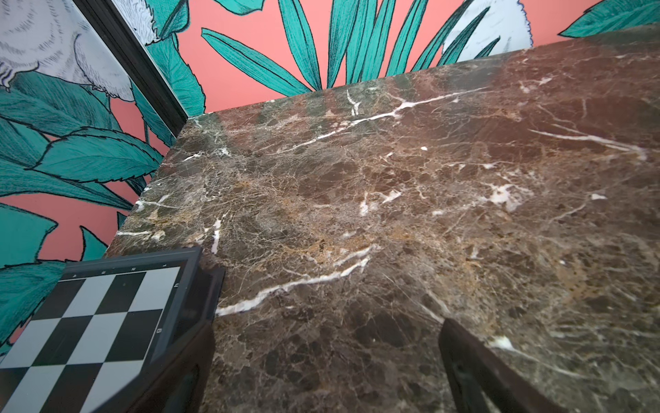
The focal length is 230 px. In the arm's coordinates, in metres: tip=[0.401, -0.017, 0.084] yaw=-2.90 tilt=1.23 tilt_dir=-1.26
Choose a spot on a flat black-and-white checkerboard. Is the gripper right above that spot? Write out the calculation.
Flat black-and-white checkerboard: at (89, 321)
Going straight down, the gripper lands at: (345, 365)
Offset right in the image ~ -0.168 m
Offset up in the image ~ 0.023 m
Image right, in the arm's axes = (cos(yaw), sin(yaw)) = (cos(-2.90), sin(-2.90)) = (-0.971, -0.239)
Image up, in the arm's axes = (-sin(yaw), cos(yaw)) = (0.239, -0.971)
Move = offset right * image right + offset up * image up = -0.168 * (-0.971, -0.239) + 0.023 * (0.239, -0.971) = (0.169, 0.018) m
Goal = tip + move = (0.401, -0.017) + (0.169, 0.018) = (0.570, 0.001) m
Length of the move = sqrt(0.169**2 + 0.018**2) = 0.170 m
Lined up (within 0.02 m)? 0.170 >= 0.02, so no
